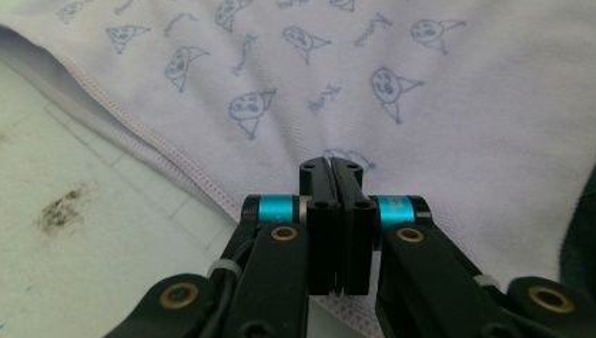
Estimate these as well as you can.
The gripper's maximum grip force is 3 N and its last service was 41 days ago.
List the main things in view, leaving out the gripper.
patterned cloth, pale smudged surface
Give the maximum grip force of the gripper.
The gripper's maximum grip force is 3 N.
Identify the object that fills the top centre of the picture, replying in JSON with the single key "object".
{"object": "printed cloth"}
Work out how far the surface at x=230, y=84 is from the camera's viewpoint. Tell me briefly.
0.163 m.
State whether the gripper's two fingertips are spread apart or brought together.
The two fingertips are brought together.
